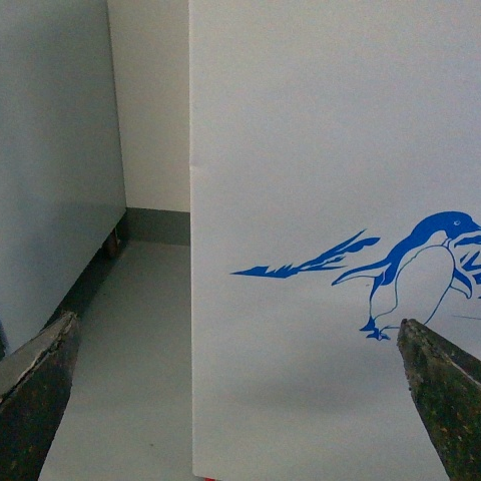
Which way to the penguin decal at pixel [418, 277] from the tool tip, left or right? right
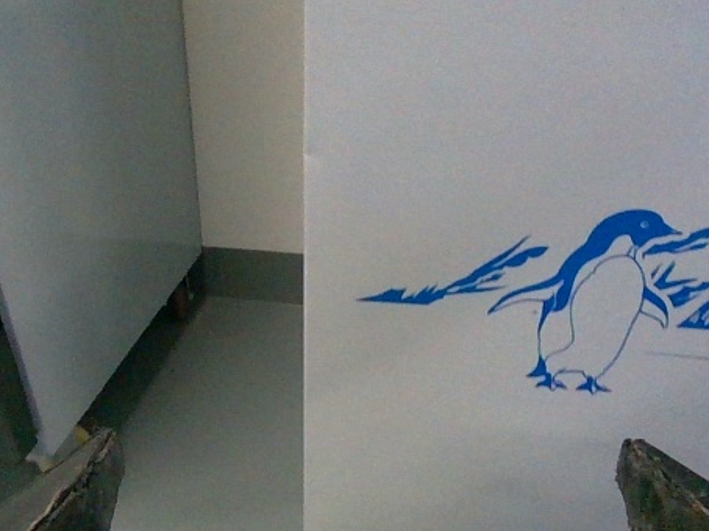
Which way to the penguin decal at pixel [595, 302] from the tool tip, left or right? right
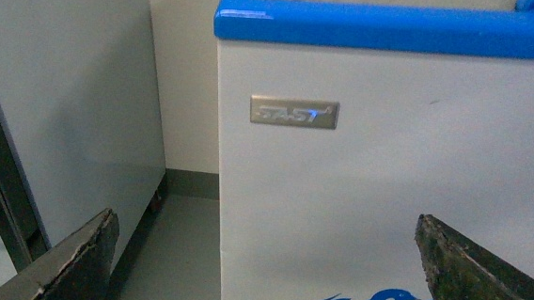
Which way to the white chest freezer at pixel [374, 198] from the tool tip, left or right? right
